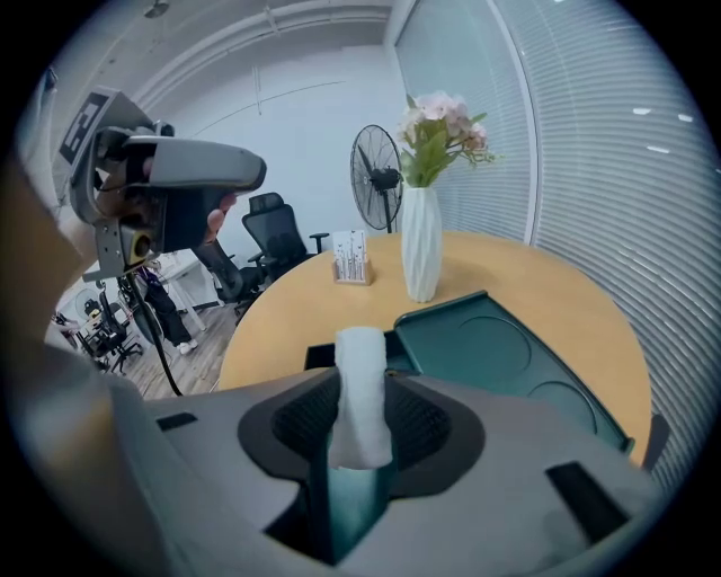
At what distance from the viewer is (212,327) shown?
173.6 centimetres

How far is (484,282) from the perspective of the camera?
36.4 cm

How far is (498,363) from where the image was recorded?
133 mm

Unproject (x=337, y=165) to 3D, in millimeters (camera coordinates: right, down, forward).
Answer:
(-228, -1232, 1496)

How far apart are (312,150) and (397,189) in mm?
991

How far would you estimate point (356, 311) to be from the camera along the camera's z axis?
0.352 m

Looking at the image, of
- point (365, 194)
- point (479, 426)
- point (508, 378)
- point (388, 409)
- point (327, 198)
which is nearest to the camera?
point (479, 426)

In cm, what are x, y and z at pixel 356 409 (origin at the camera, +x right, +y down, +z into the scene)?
(-0.2, 8.2, 9.8)

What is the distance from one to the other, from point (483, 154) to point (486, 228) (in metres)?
0.771

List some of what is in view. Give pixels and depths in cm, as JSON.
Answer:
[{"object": "small white roll", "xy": [362, 388], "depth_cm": 10.3}]

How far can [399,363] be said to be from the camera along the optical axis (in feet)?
0.724

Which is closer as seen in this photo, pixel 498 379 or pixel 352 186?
pixel 498 379

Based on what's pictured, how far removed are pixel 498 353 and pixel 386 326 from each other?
186 mm

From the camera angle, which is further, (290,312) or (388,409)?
(290,312)

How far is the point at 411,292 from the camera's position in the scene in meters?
0.340

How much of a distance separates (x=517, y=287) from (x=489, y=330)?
27.5cm

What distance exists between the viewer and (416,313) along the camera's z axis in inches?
7.72

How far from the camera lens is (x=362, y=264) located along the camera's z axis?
0.430 m
